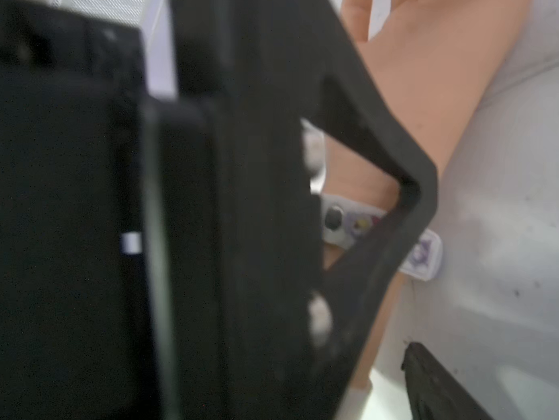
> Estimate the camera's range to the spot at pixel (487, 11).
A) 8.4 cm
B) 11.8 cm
A) 8.4 cm
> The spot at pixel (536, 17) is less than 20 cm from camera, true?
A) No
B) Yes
B) Yes
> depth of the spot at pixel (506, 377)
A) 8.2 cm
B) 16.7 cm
A) 8.2 cm
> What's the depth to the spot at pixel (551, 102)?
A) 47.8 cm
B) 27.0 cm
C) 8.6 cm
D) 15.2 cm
C) 8.6 cm
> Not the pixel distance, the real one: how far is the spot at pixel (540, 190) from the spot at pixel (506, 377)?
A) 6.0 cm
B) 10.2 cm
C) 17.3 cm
A) 6.0 cm
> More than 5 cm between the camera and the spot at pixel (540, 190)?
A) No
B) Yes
B) Yes
